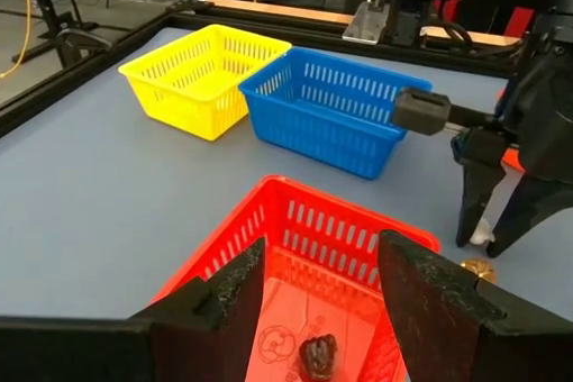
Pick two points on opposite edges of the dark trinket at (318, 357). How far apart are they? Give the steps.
Physical size ≈ 1.9 cm
Edge pixels: (300, 357), (334, 357)
Size in pixels = 334 − 300 = 34 px
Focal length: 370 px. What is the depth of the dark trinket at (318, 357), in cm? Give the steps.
Distance = focal length × physical size ÷ size in pixels = 370 × 1.9 ÷ 34 = 20.7 cm
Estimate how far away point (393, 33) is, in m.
0.506
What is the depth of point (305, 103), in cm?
41.4
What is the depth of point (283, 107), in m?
0.310
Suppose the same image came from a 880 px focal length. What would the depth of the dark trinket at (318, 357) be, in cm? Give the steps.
Distance = focal length × physical size ÷ size in pixels = 880 × 1.9 ÷ 34 = 49.2 cm
